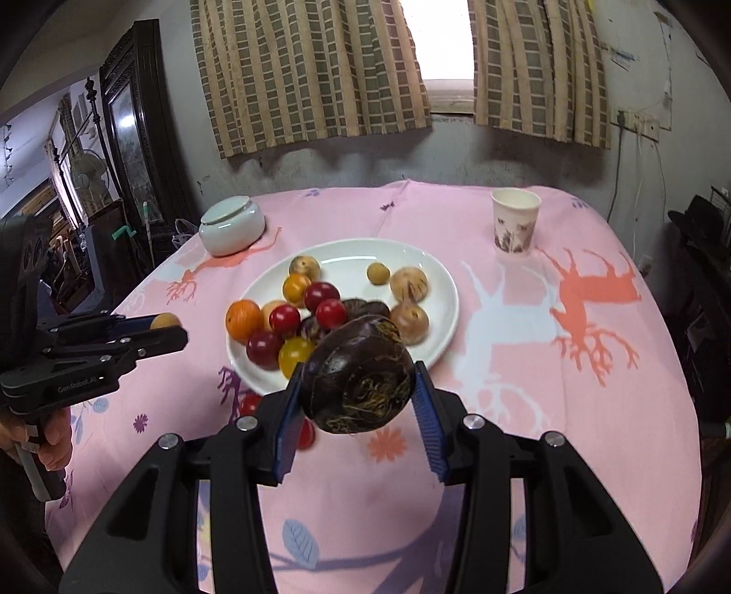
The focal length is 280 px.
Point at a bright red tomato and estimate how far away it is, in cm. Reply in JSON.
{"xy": [331, 314], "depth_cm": 26.0}
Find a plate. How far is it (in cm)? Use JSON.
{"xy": [343, 261], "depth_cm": 38.7}
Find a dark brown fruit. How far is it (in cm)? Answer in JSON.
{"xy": [359, 376], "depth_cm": 9.8}
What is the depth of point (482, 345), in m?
0.259
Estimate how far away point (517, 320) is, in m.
0.268
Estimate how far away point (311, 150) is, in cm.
102.5
